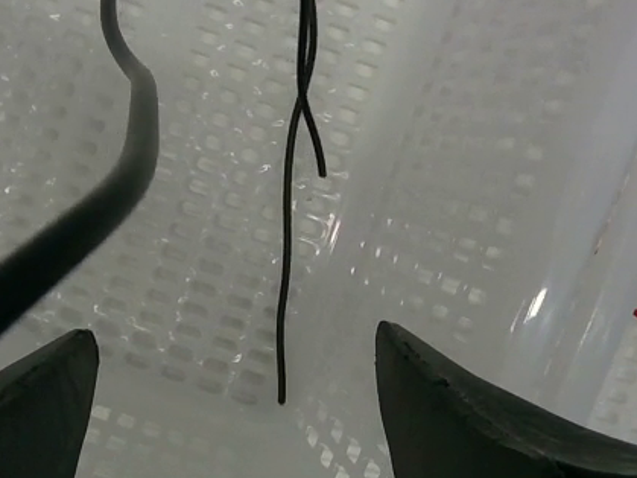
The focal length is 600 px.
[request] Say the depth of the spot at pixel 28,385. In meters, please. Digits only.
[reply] 0.098
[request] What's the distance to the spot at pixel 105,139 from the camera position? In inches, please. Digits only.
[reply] 9.2
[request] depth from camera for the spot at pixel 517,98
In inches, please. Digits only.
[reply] 7.4
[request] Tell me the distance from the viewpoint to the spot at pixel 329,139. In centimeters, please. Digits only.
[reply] 24.3
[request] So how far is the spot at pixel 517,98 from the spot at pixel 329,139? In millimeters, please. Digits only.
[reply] 78
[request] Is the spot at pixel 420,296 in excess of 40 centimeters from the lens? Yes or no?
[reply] no
